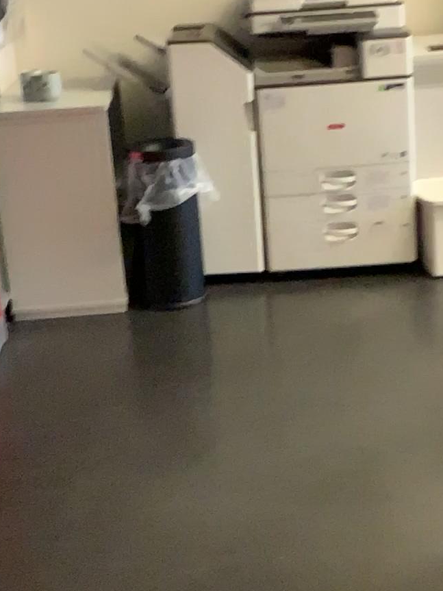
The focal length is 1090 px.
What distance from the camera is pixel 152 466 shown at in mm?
2935

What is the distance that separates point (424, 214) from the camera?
13.4 ft

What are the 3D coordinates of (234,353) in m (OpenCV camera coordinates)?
(0.04, 0.19, 3.61)

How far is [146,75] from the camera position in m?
4.55

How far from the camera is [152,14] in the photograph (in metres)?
4.56

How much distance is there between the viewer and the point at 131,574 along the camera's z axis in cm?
246

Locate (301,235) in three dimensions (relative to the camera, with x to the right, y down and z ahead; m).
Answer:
(0.31, -0.23, 4.18)

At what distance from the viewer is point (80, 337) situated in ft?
12.6

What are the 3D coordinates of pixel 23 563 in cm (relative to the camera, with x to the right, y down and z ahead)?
(-45, 61, 254)

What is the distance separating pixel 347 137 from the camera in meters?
4.04

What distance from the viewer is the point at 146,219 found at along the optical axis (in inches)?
154

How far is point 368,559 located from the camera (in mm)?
2438
